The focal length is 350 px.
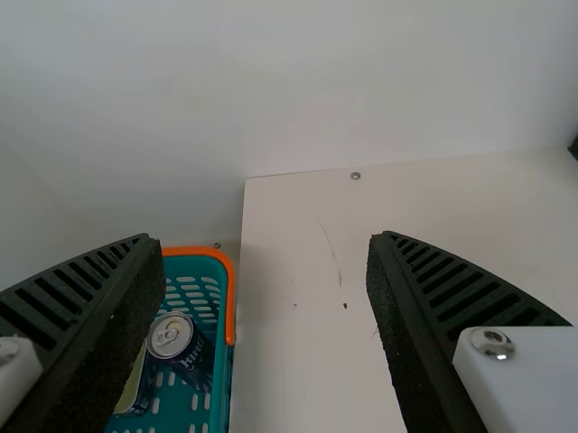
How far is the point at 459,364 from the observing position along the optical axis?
6.8 cm

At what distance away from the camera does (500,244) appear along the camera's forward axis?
0.43m

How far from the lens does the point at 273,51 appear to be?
0.41 meters

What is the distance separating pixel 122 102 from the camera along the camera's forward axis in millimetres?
448

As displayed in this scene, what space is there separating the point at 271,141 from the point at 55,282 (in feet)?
1.41

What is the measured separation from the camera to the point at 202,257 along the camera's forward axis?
1.378 ft

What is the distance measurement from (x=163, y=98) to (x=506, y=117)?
0.46m

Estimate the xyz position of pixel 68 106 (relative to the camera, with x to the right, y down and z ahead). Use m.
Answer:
(-0.286, -0.135, 0.452)

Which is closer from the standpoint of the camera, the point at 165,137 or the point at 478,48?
the point at 478,48

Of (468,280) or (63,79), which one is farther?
(63,79)

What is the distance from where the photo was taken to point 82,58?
0.41 metres

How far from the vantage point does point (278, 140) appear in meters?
0.50

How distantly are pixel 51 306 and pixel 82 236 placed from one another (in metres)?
0.63

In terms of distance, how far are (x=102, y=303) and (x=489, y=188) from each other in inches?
20.31

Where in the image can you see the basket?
(224, 316)

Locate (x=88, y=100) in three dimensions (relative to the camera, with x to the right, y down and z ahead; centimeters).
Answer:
(-25.6, -14.1, 44.5)

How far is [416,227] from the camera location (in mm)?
458

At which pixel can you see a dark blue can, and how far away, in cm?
[185,347], 38.7 cm

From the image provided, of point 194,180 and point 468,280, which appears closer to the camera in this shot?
point 468,280
